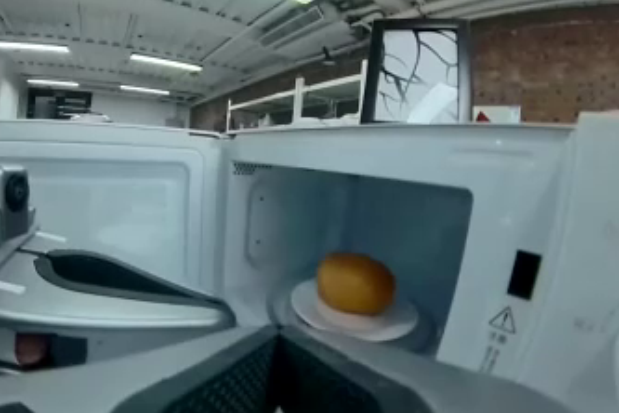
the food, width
About 8.7 centimeters.
